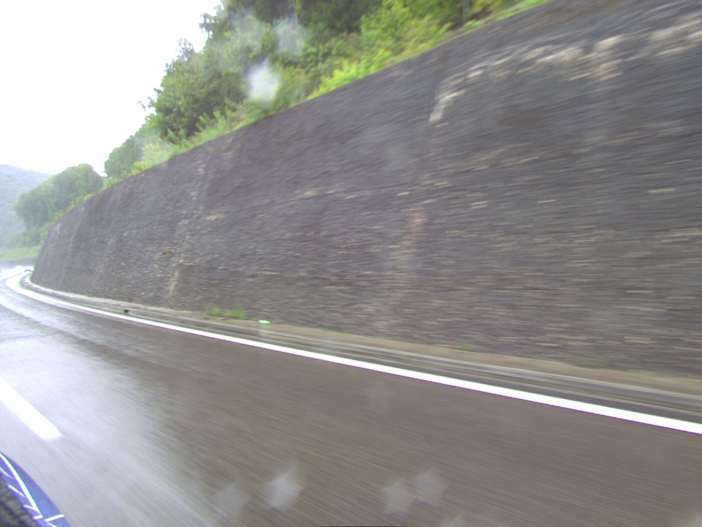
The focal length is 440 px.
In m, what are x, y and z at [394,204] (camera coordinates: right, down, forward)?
(0.90, -1.19, 9.01)

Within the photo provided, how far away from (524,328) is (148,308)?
13549mm

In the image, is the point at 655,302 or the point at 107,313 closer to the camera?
the point at 655,302

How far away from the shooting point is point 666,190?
19.0ft

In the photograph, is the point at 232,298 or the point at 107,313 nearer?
the point at 232,298

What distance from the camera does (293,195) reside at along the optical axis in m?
11.8

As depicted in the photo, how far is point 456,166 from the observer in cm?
821

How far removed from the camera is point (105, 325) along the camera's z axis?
12.4 m

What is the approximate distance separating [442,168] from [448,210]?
2.99 feet

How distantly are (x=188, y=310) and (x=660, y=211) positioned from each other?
12654 mm

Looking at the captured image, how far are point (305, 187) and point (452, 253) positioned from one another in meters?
5.07

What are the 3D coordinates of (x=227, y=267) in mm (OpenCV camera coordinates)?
(-3678, 102, 13150)

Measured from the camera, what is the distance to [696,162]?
567 centimetres

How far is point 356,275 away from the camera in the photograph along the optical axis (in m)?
9.24

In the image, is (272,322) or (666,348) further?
(272,322)

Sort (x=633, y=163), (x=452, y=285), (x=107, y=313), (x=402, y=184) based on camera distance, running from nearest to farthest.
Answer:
1. (x=633, y=163)
2. (x=452, y=285)
3. (x=402, y=184)
4. (x=107, y=313)

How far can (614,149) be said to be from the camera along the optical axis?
6368mm

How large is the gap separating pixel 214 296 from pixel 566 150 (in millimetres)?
10088

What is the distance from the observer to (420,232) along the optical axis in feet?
27.4

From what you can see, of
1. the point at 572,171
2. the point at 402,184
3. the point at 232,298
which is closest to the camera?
the point at 572,171

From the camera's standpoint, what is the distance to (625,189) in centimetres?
610

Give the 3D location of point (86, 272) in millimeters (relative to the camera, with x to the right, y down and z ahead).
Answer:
(-14574, 495, 24656)

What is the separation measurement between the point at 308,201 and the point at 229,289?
3589mm
